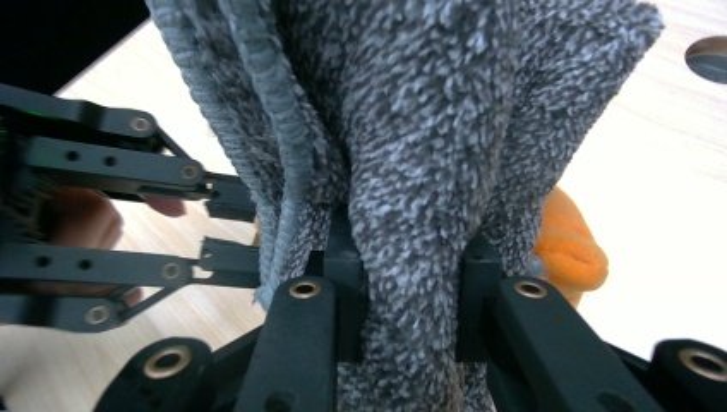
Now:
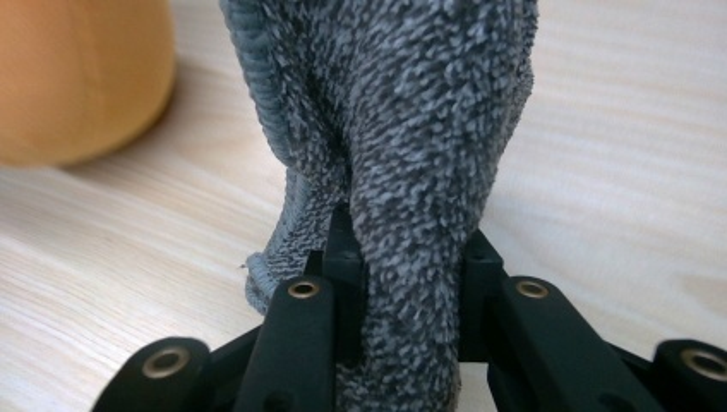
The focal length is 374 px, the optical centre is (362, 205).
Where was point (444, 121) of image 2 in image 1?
moved
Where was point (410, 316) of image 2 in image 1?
moved
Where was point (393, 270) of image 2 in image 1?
moved
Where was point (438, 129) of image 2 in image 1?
moved
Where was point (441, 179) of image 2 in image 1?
moved
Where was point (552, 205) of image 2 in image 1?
out of view
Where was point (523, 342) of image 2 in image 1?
on the gripper
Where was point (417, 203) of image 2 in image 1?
moved
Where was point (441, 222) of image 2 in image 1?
moved
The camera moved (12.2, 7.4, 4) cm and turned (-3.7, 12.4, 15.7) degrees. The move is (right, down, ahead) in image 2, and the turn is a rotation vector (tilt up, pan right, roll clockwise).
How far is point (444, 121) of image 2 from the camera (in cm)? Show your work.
Match in image 1: it moved, so can't triangulate
Depth: about 6.8 cm
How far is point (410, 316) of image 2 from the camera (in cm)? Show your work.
Match in image 1: it moved, so can't triangulate
Depth: about 7.4 cm
